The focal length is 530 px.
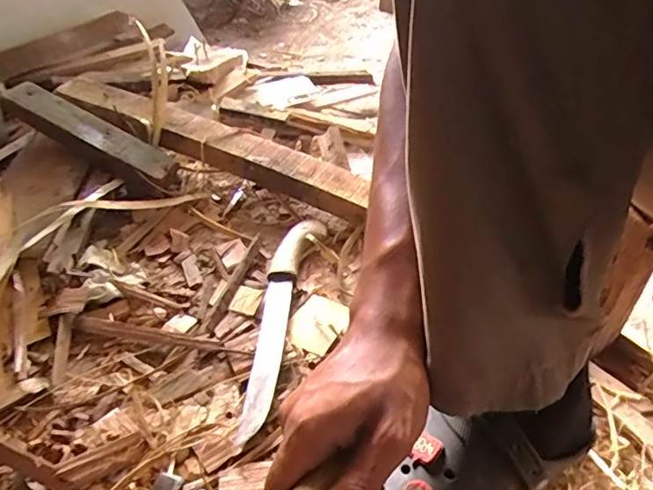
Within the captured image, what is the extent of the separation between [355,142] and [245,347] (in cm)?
51.3

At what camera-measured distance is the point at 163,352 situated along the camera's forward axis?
61.0 centimetres

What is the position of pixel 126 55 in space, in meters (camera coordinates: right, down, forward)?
(-0.416, -0.393, 1.097)

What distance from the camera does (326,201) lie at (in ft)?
2.634

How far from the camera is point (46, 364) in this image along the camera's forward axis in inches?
23.52

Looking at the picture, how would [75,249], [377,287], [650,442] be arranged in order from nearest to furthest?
[377,287], [650,442], [75,249]

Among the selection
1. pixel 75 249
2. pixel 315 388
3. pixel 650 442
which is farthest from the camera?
pixel 75 249

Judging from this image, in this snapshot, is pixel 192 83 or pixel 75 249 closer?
pixel 75 249

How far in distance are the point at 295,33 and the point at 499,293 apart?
1.556 metres

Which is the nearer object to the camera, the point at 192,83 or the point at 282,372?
the point at 282,372

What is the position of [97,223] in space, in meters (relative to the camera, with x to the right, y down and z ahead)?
(-0.332, -0.032, 0.767)

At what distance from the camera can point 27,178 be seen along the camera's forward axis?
0.814 meters

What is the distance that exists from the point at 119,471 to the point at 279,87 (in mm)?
850

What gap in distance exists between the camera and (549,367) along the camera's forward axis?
315 millimetres

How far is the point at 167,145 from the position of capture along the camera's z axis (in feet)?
2.834

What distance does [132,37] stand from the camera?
1142mm

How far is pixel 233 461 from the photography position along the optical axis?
0.513 metres

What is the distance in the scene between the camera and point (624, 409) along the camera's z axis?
1.818 feet

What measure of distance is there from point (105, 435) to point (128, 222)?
0.365 meters

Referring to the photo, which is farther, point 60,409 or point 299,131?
point 299,131

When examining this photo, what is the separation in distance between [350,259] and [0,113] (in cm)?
63.0

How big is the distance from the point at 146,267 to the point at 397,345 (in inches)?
20.16

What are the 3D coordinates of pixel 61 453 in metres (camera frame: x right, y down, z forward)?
(-0.259, 0.204, 0.516)
